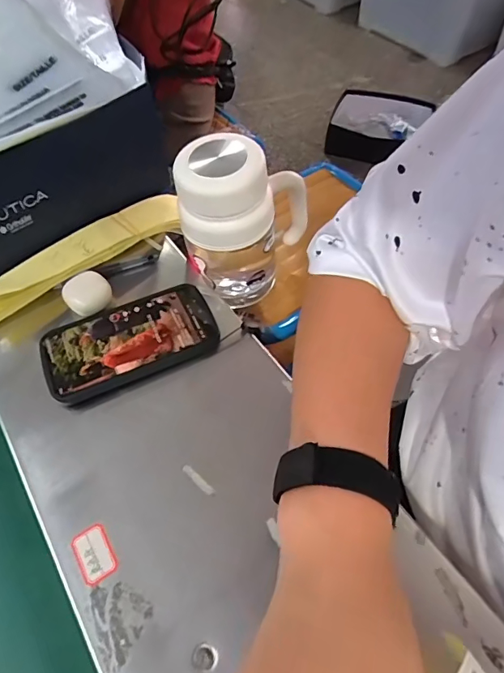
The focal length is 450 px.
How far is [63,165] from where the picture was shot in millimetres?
451

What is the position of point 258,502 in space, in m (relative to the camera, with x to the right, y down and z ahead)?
(0.003, 0.131, 0.371)

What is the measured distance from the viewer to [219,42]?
2.588 ft

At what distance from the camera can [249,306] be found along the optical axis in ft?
1.76

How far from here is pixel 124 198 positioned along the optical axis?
52.3cm

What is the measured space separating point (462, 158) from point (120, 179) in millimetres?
382

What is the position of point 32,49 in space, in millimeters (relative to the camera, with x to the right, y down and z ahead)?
(-272, -354, 519)

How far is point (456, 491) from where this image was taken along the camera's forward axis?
397 millimetres

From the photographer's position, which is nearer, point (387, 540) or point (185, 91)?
point (387, 540)

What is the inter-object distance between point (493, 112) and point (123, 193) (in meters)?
0.40

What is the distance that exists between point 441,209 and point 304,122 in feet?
5.31

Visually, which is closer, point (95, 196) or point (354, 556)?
point (354, 556)

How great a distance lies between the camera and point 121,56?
533 mm

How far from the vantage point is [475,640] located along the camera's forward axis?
1.060ft

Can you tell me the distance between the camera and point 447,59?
6.301 ft

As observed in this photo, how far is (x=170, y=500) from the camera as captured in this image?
14.40 inches

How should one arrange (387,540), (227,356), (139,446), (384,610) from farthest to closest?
(227,356) → (139,446) → (387,540) → (384,610)

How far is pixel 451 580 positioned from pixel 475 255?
242 millimetres

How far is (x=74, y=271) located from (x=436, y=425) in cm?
38.3

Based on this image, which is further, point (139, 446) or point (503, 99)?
point (139, 446)

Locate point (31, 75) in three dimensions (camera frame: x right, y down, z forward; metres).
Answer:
(-0.268, -0.316, 0.510)

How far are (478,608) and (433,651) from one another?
0.05 metres

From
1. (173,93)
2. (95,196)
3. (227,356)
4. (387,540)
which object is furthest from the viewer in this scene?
(173,93)
